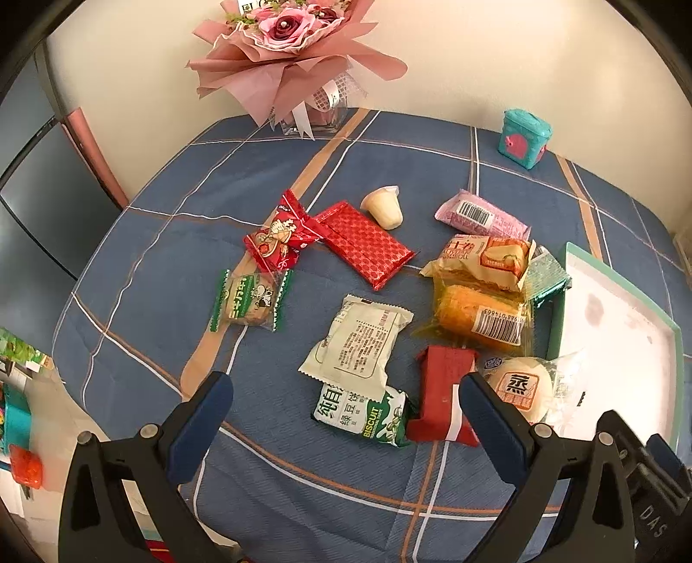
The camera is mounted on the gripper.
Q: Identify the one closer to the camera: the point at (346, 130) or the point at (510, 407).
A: the point at (510, 407)
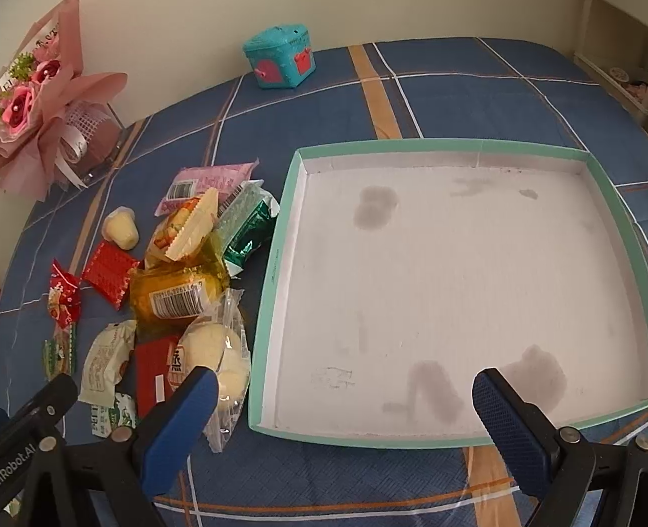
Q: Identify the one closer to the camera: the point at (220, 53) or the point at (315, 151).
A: the point at (315, 151)
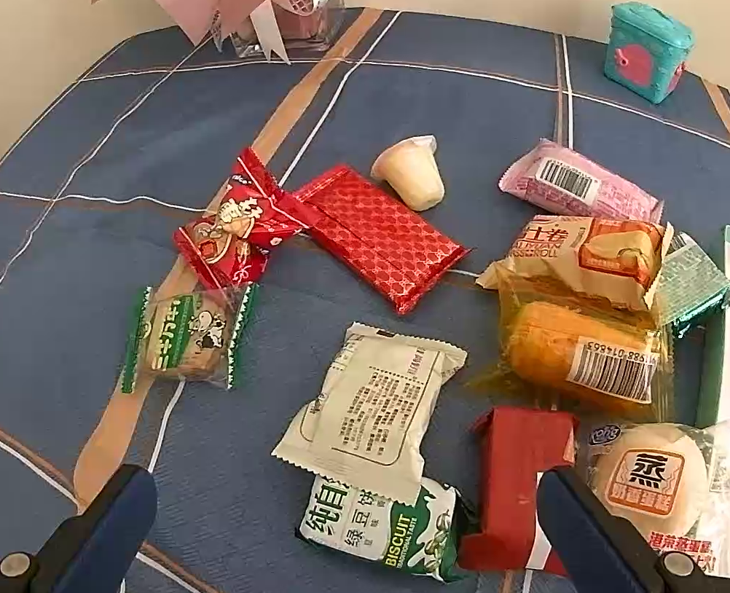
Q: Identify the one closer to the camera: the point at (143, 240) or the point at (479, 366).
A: the point at (479, 366)
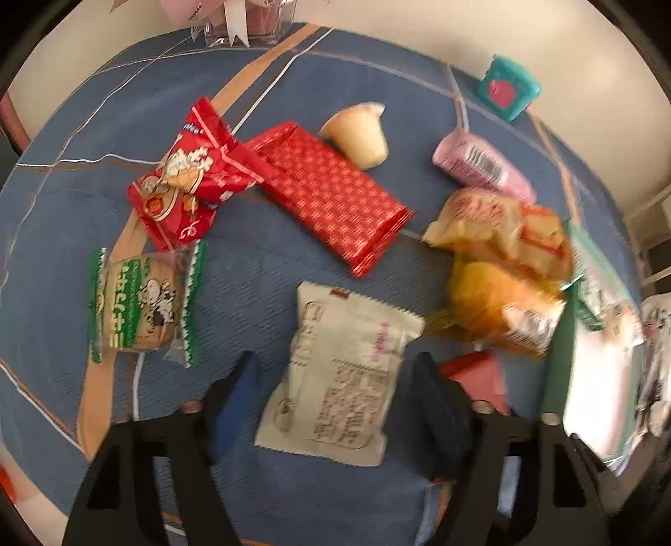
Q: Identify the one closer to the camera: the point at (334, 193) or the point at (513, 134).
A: the point at (334, 193)
